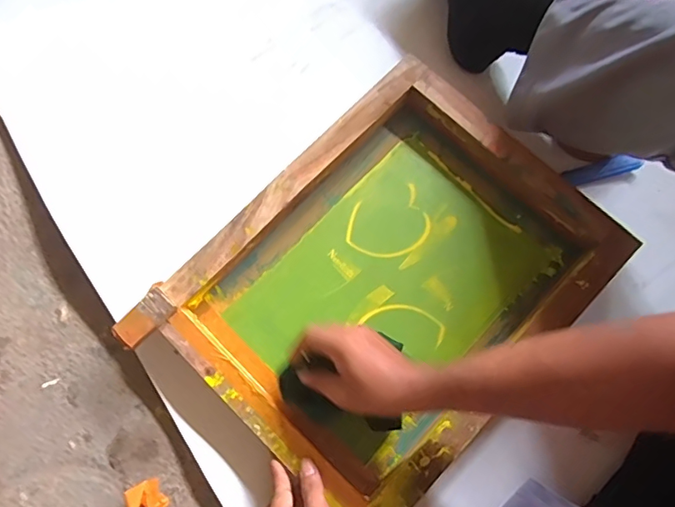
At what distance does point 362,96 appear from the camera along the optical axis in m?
0.66

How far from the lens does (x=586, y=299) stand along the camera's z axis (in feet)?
1.96

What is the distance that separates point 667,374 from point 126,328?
0.51m

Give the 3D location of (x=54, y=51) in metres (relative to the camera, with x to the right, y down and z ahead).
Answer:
(-0.422, -0.300, 0.747)

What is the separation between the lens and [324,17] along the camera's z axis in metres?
0.72

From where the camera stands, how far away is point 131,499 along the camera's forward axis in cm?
53.6

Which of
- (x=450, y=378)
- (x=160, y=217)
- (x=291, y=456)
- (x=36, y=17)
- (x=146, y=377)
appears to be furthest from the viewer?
(x=36, y=17)

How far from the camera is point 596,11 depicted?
552 millimetres

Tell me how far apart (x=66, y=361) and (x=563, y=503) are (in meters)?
0.60

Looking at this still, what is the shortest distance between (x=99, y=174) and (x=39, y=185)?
0.247 feet

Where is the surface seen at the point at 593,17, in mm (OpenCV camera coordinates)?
(263, -243, 552)

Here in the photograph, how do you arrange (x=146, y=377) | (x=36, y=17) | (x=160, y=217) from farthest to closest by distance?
1. (x=36, y=17)
2. (x=160, y=217)
3. (x=146, y=377)

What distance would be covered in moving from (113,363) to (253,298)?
0.19m

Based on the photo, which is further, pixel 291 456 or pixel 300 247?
pixel 300 247

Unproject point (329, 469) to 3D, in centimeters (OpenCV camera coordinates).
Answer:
(-0.9, 23.5, 53.8)

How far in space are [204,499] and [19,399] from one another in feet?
0.85

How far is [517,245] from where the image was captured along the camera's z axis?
0.65m

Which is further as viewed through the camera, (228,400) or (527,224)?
(527,224)

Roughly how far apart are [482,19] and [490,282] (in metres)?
0.33

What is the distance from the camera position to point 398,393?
47.6 centimetres

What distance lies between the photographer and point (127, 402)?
1.955ft

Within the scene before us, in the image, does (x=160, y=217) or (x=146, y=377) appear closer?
(x=146, y=377)

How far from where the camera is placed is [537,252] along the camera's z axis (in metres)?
0.65
